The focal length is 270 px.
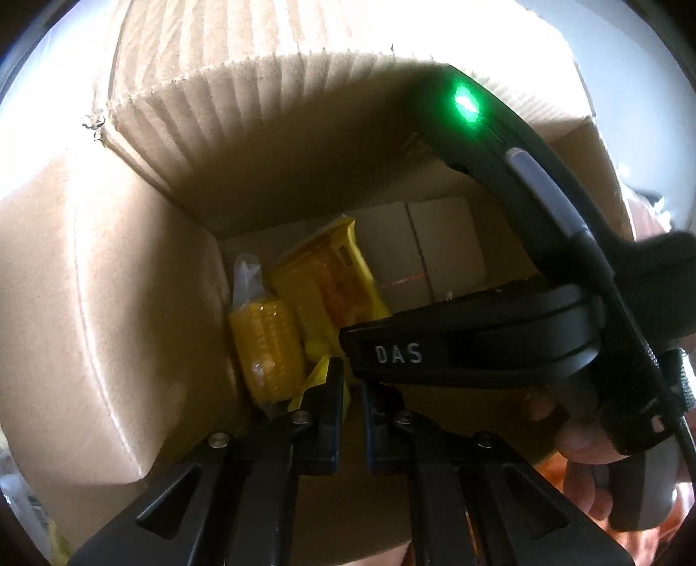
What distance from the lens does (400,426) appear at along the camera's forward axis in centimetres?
7.7

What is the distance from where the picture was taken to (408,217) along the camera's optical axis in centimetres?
19.9

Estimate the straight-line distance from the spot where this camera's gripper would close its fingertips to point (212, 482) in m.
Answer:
0.089

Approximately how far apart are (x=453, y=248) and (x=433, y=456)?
173 millimetres

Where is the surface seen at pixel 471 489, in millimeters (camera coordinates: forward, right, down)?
(56, 35, 57)

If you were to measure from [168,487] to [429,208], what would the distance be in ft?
0.741

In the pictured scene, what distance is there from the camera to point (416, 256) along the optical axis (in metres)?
0.198

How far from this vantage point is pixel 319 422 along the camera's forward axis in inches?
3.23

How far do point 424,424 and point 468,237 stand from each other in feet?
0.567

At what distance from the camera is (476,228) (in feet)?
0.673

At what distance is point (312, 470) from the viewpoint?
0.219ft

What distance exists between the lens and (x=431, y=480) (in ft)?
0.173

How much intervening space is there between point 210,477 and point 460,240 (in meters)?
0.219

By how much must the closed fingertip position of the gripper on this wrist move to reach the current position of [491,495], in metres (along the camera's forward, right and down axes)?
(-0.084, 0.036, 0.017)

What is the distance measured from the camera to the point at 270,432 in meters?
0.075

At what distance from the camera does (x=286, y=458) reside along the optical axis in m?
0.063

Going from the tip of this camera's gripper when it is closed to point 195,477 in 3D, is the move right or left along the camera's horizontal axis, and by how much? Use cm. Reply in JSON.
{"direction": "left", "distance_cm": 4.5}

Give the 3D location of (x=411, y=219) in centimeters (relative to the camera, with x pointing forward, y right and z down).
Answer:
(19.9, 4.7, -5.7)

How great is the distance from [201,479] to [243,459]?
1.5 cm

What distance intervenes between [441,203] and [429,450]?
0.187m

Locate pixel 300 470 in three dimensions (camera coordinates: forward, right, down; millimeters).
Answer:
(66, -15, 54)
